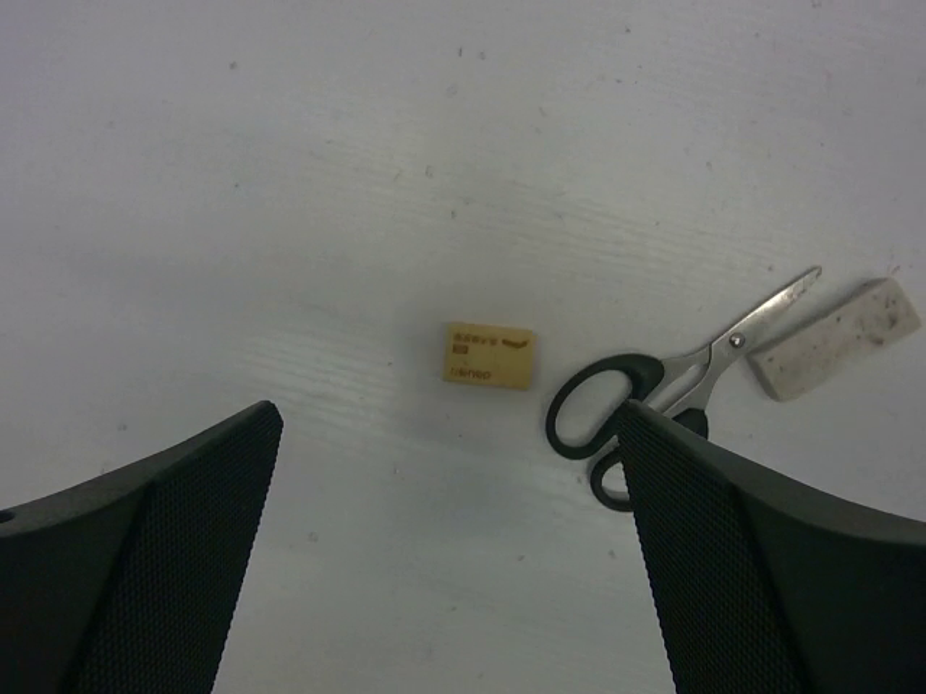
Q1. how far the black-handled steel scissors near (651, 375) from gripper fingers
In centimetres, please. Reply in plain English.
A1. From the fingertips, the distance to the black-handled steel scissors near (651, 375) comes to 9.9 cm.

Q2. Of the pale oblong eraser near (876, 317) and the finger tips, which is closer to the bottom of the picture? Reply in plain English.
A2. The finger tips are nearer the bottom of the picture than the pale oblong eraser near (876, 317).

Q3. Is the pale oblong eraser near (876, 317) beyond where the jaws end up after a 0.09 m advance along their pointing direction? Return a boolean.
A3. false

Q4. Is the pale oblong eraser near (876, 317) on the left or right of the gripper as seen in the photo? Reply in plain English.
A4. To line up with the pale oblong eraser near (876, 317), the gripper must shift right.

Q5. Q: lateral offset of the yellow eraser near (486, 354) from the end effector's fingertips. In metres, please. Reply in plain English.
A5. Relative to the jaws, the side-to-side position of the yellow eraser near (486, 354) is 0.014 m right.

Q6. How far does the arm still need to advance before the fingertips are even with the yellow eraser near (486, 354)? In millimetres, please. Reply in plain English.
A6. Along where the gripper points, the separation between its tips and the yellow eraser near (486, 354) is 56 mm.

